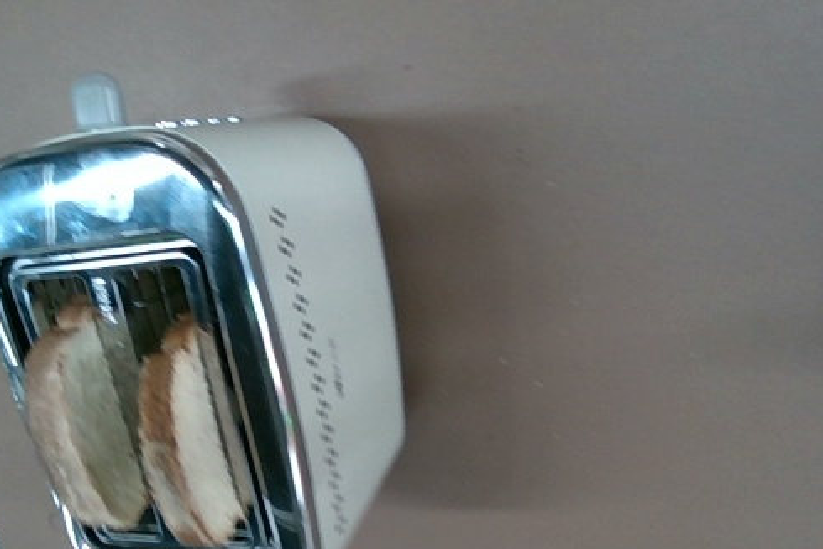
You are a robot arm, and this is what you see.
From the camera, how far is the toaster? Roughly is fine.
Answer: 26 centimeters.
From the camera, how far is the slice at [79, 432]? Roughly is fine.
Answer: 27 centimeters.
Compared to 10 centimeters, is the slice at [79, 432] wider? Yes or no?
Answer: no
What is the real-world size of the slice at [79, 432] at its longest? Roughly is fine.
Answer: It measures roughly 9 centimeters.
